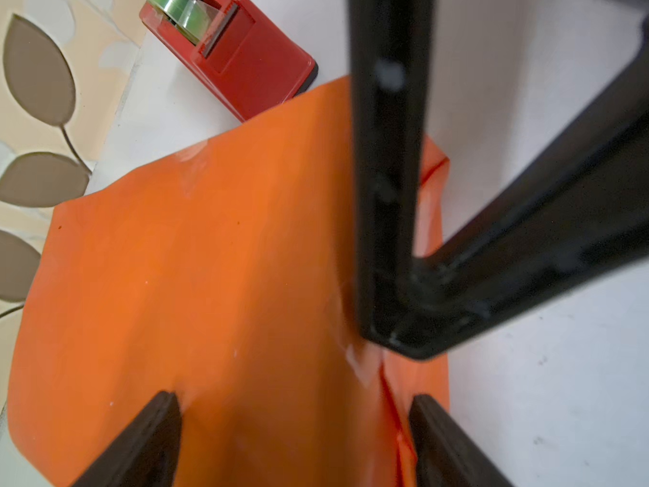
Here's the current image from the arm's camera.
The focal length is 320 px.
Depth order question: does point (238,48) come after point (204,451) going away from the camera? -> yes
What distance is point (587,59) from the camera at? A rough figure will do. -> Estimated at 14 cm.
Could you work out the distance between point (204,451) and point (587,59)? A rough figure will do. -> 19 cm or so.
